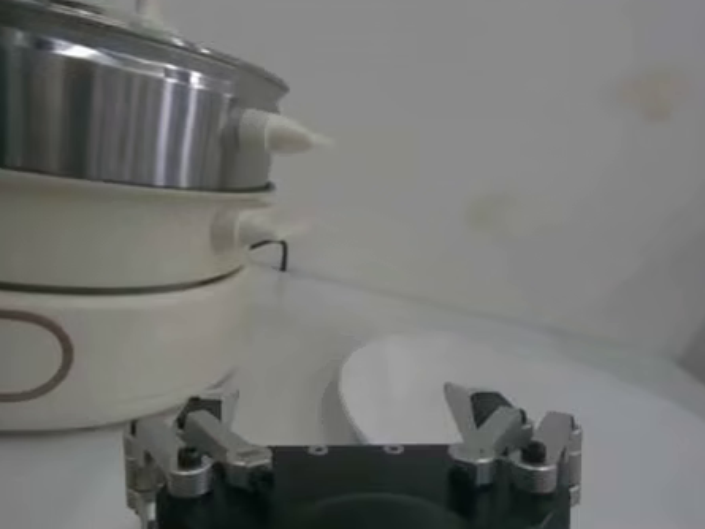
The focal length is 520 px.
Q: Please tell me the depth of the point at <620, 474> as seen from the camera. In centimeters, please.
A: Around 36.9 cm
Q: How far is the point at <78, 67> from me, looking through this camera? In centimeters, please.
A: Around 23.2 cm
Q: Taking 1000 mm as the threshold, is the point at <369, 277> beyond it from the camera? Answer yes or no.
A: No
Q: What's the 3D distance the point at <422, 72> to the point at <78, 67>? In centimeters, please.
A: Around 53.0 cm
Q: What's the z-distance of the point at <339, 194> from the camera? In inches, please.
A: Around 28.4 in
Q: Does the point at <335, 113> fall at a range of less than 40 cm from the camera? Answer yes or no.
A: No
